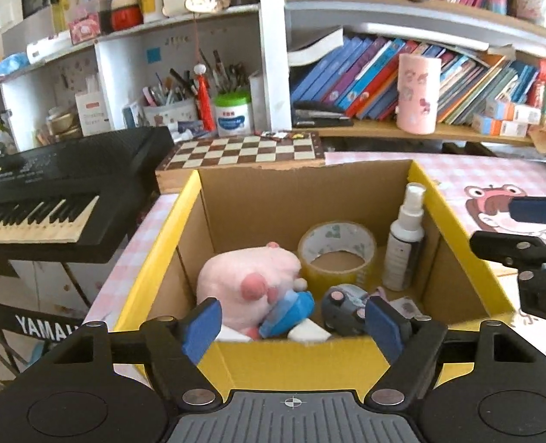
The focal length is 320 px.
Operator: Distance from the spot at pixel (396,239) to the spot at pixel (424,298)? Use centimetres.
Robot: 6.9
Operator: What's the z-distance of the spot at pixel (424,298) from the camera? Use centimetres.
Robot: 28.5
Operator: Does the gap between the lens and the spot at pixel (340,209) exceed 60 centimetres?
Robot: no
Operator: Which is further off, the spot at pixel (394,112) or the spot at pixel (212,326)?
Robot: spot at pixel (394,112)
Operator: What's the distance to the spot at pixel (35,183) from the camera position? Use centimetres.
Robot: 56.9
